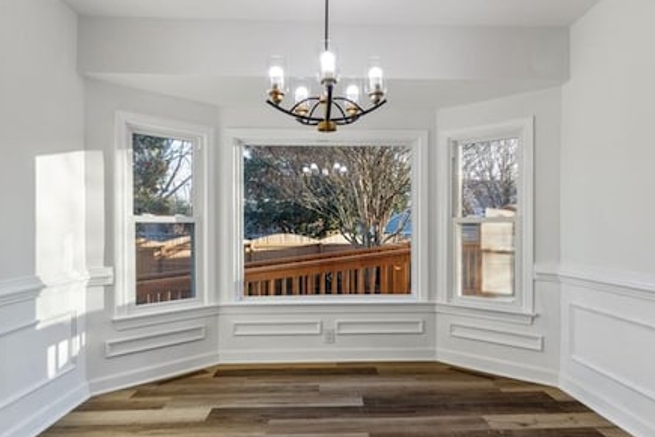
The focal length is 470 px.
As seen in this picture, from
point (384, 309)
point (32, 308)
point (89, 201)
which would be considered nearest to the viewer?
point (32, 308)

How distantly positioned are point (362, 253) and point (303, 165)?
93 cm

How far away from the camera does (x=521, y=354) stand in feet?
11.4

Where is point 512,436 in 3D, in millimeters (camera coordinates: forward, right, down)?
(2519, 1036, 1218)

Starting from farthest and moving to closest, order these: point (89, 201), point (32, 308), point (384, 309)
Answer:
point (384, 309) > point (89, 201) > point (32, 308)

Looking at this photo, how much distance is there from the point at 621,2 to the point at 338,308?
286 cm

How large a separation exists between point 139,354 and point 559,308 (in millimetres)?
3102

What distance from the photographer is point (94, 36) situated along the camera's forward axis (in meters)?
3.25

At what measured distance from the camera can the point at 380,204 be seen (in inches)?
162

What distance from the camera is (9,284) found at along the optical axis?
2477 millimetres

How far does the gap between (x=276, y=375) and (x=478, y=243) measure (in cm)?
194

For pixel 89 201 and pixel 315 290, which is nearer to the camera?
pixel 89 201

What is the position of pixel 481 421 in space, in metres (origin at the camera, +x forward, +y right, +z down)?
(2.71, 0.92, 1.22)

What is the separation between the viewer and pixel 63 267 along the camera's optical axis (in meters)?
2.97

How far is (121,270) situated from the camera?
341cm

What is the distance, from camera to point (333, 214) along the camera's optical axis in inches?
161

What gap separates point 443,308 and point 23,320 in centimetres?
295

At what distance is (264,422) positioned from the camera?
2.75 m

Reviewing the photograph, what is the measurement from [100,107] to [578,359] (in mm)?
3715

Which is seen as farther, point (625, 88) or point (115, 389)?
point (115, 389)

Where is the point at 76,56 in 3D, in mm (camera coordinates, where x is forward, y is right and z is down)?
(3225, -1666, -1068)

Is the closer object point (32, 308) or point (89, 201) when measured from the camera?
point (32, 308)

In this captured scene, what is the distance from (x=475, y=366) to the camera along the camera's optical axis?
3.69 meters
